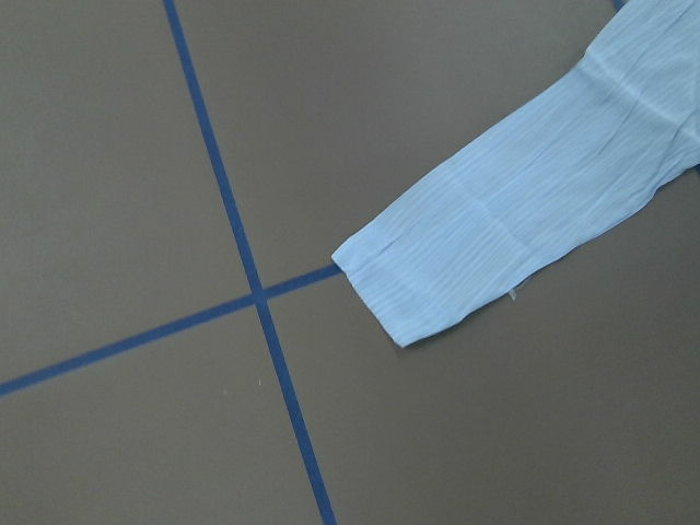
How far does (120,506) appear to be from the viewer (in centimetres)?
41.0

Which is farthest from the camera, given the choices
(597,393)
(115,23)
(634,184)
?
(115,23)

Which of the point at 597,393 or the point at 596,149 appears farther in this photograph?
the point at 596,149

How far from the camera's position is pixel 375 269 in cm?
43.6

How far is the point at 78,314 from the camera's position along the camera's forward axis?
43.8 cm

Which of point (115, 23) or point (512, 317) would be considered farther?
point (115, 23)

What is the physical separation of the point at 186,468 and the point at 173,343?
0.334 ft

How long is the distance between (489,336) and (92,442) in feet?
1.117

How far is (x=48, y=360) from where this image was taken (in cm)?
43.3

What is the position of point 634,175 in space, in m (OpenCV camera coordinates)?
(0.248, -0.079, 0.443)

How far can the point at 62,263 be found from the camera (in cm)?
44.7

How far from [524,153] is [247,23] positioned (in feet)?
0.938

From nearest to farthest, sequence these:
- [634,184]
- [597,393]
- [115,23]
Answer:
[597,393]
[634,184]
[115,23]

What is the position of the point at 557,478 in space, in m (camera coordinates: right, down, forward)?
(0.164, 0.169, 0.404)

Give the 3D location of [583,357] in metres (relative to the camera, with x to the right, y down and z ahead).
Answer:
(0.192, 0.075, 0.418)

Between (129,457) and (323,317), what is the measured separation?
0.640 ft

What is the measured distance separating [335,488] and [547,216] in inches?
11.36

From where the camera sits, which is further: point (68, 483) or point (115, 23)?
point (115, 23)

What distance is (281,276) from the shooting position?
43.9cm

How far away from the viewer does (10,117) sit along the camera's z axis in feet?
1.553

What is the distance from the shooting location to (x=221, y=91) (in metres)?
0.472

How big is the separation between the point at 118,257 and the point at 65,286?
52 millimetres

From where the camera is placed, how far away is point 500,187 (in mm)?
445
